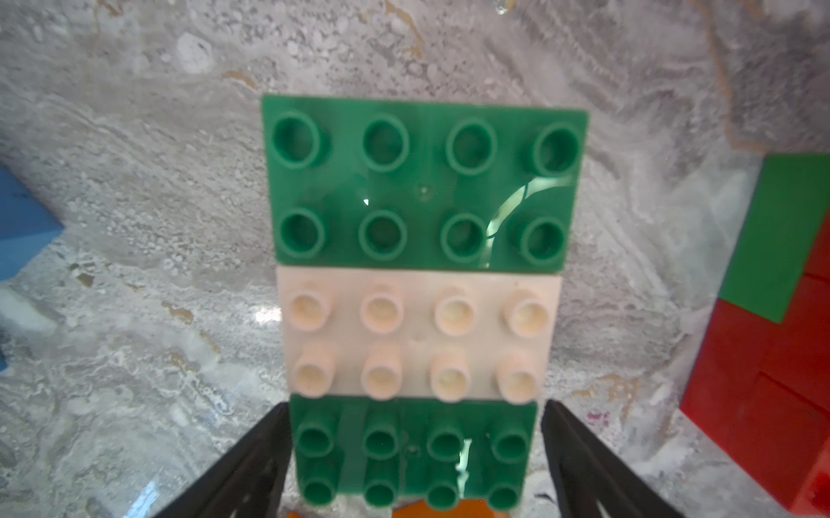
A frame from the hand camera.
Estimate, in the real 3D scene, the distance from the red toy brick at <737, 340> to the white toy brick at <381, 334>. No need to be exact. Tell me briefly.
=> Best guess: 5in.
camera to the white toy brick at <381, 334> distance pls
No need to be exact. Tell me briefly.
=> 3in or so.
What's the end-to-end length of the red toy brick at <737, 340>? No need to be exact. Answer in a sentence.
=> It comes to about 2in.
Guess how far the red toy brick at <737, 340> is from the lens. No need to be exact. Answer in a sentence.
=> Its depth is about 4in.
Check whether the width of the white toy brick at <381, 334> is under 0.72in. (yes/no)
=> No
